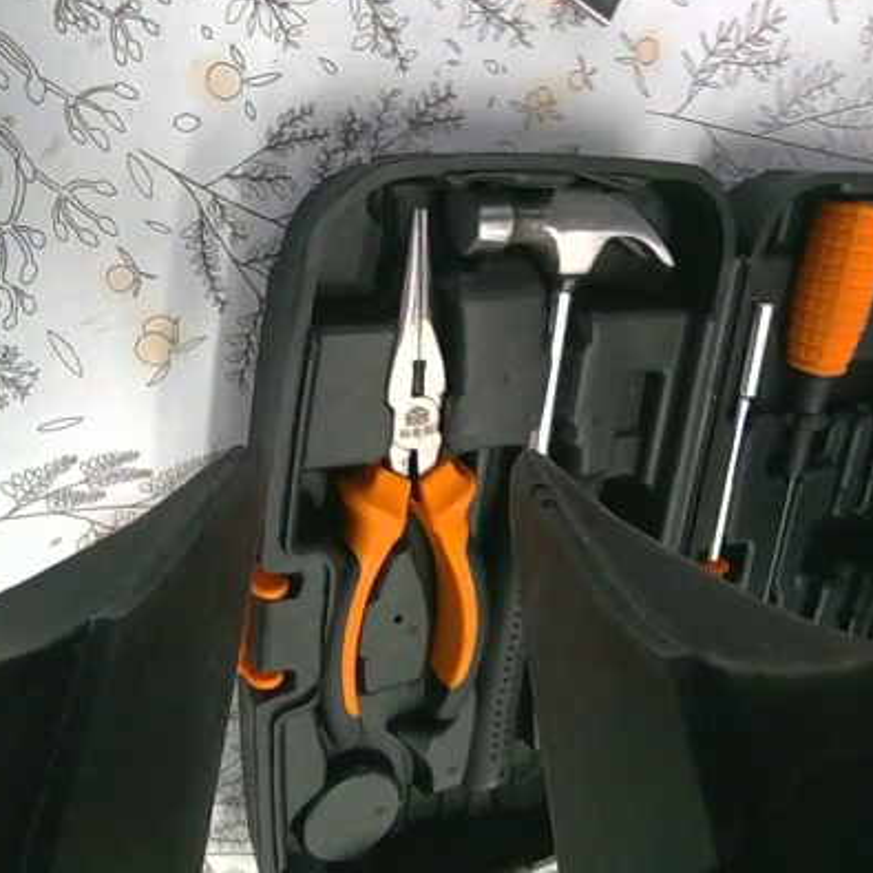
Measured against the hammer at (566, 226) and the orange screwdriver handle at (843, 264), the gripper tips sit closer to the hammer.
Counting only the direction the gripper points, the orange-handled pliers at (421, 480) is ahead of the jaw tips by 0.045 meters.
From the end effector fingertips to the tool case at (421, 779) it is 0.187 meters.
The lateral offset of the orange-handled pliers at (421, 480) from the gripper fingertips is 0.009 meters right.
